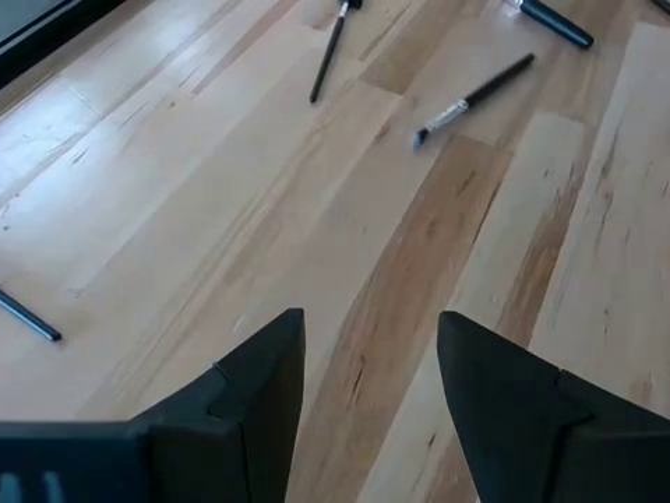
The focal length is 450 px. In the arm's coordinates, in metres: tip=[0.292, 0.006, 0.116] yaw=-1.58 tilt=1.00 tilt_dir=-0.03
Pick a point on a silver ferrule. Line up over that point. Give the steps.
Silver ferrule: pixel (457, 109)
Spot straight below the gripper: (354, 453)
Error right in the image ≈ 0.074 m
Error up in the image ≈ 0.222 m
Image right, in the arm's axes = (cos(yaw), sin(yaw)) = (cos(-1.58), sin(-1.58)) = (-0.009, -1.000)
Image up, in the arm's axes = (-sin(yaw), cos(yaw)) = (1.000, -0.009)
Move = error right × image right + error up × image up = 0.074 × (-0.009, -1.000) + 0.222 × (1.000, -0.009) = (0.221, -0.076) m
Goal = tip + move = (0.292, 0.006) + (0.221, -0.076) = (0.513, -0.070) m
Length of the move = √(0.221² + (-0.076)²) = 0.234 m
Already lined up (within 0.02 m)? 0.234 ≥ 0.02, so no
